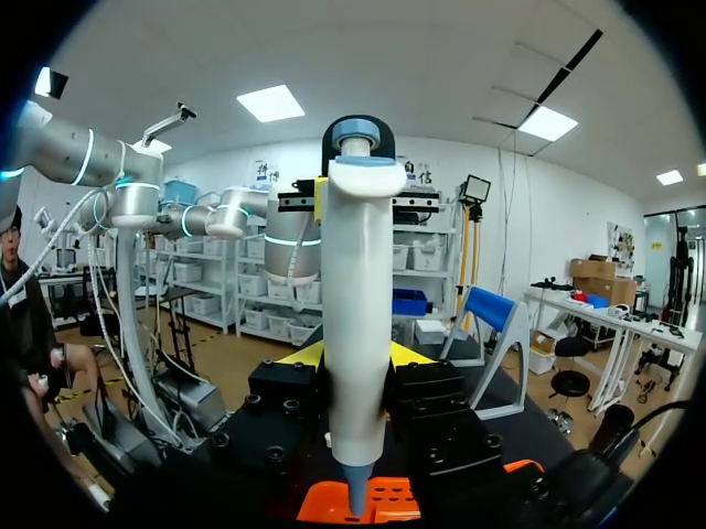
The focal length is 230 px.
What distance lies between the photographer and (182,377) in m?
0.899

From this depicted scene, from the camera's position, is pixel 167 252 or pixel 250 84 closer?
pixel 250 84

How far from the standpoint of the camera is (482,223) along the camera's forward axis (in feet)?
8.394

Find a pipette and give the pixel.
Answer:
[355,298]

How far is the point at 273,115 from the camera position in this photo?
217.5cm

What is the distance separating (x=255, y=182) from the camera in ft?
9.650

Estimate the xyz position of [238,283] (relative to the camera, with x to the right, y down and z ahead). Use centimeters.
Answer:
(-139.8, 30.4, 247.2)

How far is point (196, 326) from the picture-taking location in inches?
96.60

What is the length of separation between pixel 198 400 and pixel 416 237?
2412 mm

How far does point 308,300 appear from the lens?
2344 millimetres

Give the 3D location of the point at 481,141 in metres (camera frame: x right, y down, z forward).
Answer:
(1.609, -1.516, 2.447)

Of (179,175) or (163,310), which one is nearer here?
(163,310)

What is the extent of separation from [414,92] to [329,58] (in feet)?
2.816

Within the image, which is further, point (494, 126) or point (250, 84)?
point (494, 126)

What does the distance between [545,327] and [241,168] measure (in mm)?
5016

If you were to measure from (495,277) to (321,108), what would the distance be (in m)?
2.860

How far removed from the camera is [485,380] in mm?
363

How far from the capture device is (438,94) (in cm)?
171.6
